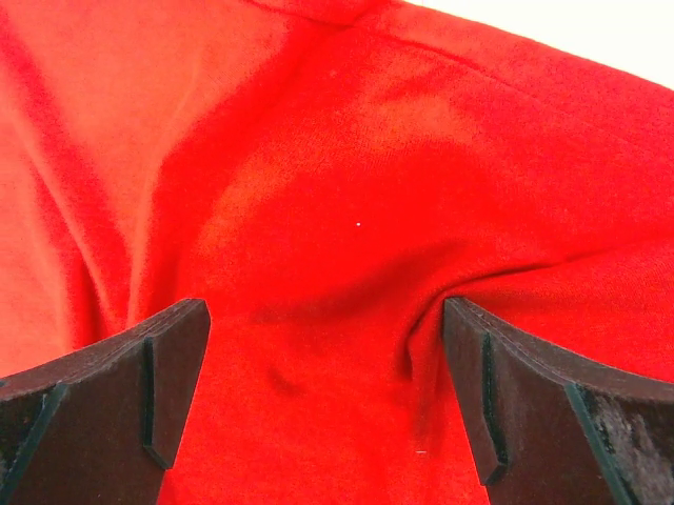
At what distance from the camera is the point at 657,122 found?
5.36 inches

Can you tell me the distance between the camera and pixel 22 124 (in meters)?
0.179

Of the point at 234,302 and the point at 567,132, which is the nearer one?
the point at 567,132

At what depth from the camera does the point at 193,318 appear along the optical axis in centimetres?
13.4

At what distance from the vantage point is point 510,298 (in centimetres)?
14.5

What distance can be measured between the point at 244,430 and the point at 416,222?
11.0cm

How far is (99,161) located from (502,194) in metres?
0.167

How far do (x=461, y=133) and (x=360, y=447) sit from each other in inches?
4.93

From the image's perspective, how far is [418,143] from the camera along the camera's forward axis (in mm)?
146

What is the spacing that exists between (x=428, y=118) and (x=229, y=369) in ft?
0.407

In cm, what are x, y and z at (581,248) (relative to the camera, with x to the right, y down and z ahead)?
(8.4, -0.2, 14.2)

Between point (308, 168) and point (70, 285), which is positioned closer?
point (308, 168)

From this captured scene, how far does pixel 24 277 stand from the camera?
0.190 m

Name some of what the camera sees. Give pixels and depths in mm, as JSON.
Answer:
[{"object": "wrinkled red cloth", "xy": [337, 210], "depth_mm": 153}]

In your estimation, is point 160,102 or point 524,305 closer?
point 524,305

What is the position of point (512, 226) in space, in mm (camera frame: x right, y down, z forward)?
(60, -10, 144)

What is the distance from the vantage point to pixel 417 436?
6.11 inches

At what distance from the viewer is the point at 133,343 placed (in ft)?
0.325
